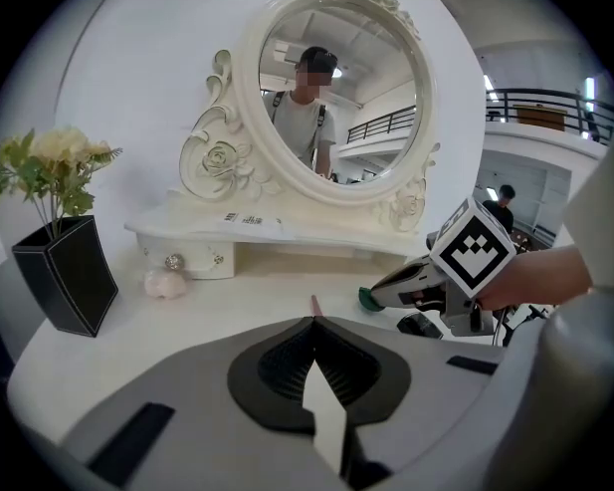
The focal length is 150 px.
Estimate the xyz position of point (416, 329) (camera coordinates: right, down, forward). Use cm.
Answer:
(17.2, 13.2, 18.6)

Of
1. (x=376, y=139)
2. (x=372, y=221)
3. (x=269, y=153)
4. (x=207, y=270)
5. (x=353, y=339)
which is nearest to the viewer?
(x=353, y=339)

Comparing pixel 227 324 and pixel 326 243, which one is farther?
pixel 326 243

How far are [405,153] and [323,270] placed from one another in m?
0.402

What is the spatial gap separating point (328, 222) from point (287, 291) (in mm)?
196

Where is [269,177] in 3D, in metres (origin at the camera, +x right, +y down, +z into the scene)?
(-0.077, -0.137, 0.285)

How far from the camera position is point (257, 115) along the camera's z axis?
0.216 meters

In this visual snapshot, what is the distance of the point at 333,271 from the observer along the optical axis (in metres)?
0.338

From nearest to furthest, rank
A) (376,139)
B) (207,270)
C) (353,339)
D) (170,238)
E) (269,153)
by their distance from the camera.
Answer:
(353,339), (170,238), (207,270), (269,153), (376,139)

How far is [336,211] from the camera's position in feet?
1.168

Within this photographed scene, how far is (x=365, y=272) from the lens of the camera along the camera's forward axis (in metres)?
0.364

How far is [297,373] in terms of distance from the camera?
77mm

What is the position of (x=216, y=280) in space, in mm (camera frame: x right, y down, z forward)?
(-150, 58, 225)

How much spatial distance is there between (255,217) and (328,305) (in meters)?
0.188

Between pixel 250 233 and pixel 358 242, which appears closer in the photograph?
pixel 250 233

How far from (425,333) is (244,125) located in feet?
1.543

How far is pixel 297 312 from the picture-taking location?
209mm

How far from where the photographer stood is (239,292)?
0.217 metres

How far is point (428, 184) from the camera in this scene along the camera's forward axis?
39.3 centimetres

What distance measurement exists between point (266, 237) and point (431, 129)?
537 millimetres

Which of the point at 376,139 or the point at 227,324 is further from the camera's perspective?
the point at 376,139

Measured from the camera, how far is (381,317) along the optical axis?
228mm

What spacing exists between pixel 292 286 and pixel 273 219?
12.3 cm
